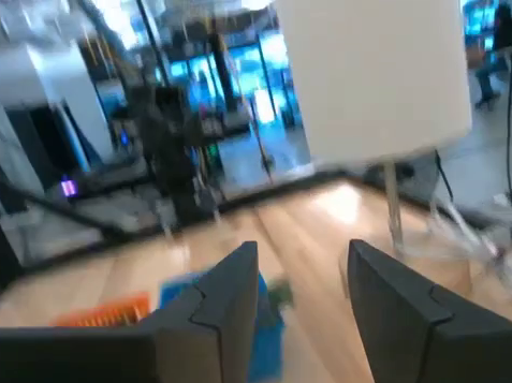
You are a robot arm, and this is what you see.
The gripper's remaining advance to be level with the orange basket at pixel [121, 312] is 22.5 cm.
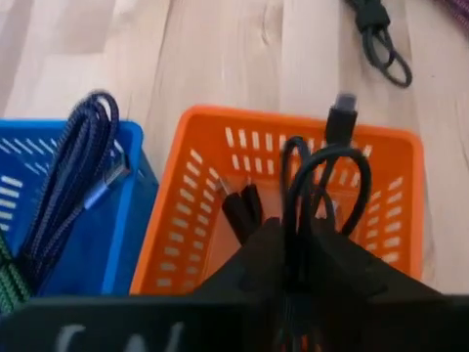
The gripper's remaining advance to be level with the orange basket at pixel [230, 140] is 6.7 cm.
